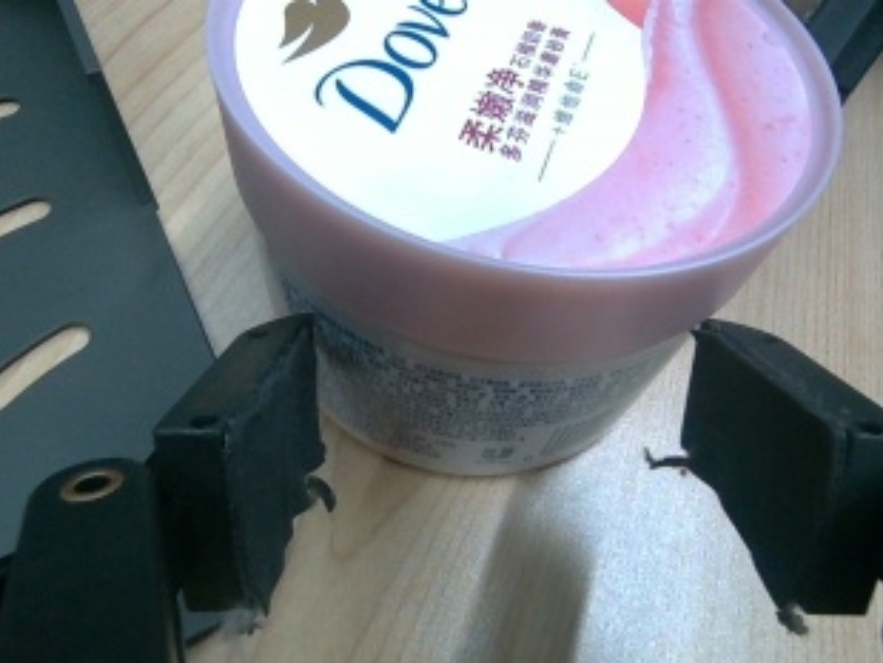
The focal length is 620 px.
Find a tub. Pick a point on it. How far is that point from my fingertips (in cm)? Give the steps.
Where the fingertips would meet: pixel (503, 377), depth: about 11.2 cm
Tub: pixel (514, 172), depth: about 6.9 cm
Forward = object depth - fingertip depth = 6.9 - 11.2 = -4.3 cm
Right of the fingertips: about -0.3 cm
Down from the fingertips: about -2.6 cm
Straight-line distance = sqrt(forward^2 + right^2 + down^2) = sqrt((-4.3)^2 + (-0.3)^2 + (-2.6)^2) = 5.0 cm
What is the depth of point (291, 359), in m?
0.084
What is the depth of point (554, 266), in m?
0.065
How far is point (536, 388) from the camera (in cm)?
9.6
